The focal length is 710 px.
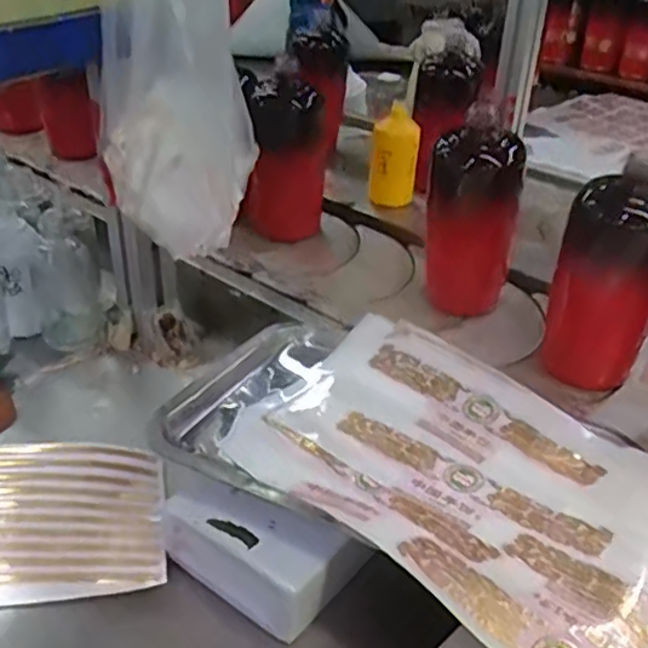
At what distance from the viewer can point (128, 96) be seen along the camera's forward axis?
1.562 feet

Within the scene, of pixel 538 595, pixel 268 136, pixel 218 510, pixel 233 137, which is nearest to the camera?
pixel 538 595

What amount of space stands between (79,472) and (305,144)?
0.421 m

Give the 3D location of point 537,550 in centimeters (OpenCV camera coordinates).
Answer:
(12.1, 12.9, 40.1)

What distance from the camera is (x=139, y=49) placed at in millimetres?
460

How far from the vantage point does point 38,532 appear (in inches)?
17.93

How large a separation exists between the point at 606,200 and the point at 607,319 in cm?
9.7

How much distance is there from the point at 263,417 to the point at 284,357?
0.073 meters

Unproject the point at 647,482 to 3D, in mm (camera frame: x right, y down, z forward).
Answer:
(206, 101, 450)

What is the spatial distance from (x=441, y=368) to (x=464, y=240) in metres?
0.150

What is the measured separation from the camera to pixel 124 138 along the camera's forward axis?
49.0cm

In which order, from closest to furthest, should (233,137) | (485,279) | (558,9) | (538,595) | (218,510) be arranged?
(538,595) → (218,510) → (233,137) → (485,279) → (558,9)

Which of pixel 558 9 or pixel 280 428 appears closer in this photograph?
pixel 280 428

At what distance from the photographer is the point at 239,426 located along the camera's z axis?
0.484 m

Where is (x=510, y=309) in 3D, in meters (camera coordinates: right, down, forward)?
(0.180, -0.014, 0.682)

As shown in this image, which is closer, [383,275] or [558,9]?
[383,275]

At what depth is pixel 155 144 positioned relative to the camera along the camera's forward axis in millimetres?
499

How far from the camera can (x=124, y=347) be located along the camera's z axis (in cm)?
65.4

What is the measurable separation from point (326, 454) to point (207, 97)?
0.258 metres

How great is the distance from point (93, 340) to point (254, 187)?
24.8 cm

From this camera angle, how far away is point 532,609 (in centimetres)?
35.5

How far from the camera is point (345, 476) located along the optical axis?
453 millimetres

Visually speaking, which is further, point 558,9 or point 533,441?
point 558,9
